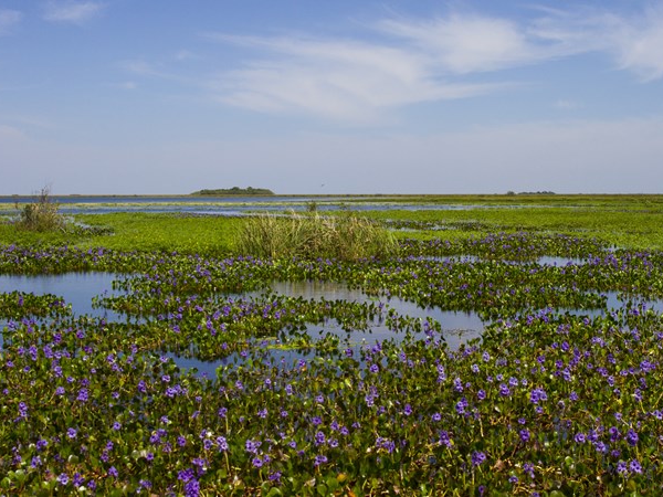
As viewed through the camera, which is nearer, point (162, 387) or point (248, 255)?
point (162, 387)

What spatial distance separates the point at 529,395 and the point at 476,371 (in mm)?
809

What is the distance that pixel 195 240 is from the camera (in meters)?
26.6

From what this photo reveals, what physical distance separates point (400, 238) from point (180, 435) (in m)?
22.4

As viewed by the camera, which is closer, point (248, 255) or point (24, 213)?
point (248, 255)

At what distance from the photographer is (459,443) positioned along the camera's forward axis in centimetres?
601

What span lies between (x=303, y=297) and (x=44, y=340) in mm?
5924

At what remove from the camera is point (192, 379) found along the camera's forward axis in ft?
25.1

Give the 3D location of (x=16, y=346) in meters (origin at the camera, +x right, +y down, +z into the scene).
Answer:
(-4.37, 1.36, 9.30)

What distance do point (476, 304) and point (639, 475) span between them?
845 centimetres

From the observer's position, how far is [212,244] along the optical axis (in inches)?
968

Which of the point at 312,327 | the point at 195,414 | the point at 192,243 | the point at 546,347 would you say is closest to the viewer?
the point at 195,414

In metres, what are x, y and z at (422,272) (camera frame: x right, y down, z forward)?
(2.43, 0.63, 17.14)

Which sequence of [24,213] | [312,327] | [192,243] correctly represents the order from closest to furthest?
[312,327] → [192,243] → [24,213]

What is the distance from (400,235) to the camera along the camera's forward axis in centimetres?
2918

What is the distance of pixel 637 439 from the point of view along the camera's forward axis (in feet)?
17.7

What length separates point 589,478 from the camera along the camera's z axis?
5.27 metres

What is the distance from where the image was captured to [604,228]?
35521 millimetres

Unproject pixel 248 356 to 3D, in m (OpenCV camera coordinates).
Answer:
(-1.22, 1.58, 9.59)

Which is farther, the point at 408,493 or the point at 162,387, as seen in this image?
the point at 162,387

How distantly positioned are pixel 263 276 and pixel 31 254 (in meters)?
8.80

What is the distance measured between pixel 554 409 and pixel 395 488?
265cm

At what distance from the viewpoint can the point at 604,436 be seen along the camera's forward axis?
19.5 feet
